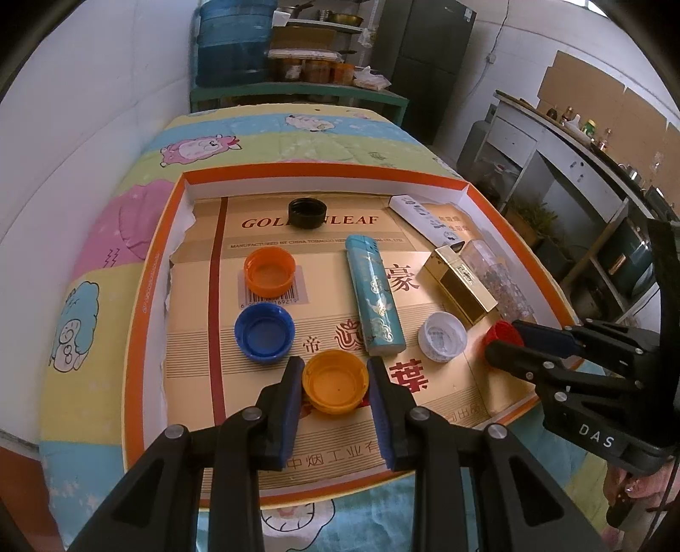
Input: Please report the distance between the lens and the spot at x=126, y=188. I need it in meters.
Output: About 0.211 meters
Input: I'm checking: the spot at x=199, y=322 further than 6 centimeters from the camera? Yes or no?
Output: Yes
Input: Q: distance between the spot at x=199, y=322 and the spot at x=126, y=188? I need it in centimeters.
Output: About 23.4 centimeters
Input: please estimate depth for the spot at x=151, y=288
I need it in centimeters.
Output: About 11.9 centimeters
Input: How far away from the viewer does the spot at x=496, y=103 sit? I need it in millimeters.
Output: About 1135 millimeters
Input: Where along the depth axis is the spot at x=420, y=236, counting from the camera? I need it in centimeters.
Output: About 21.7 centimeters
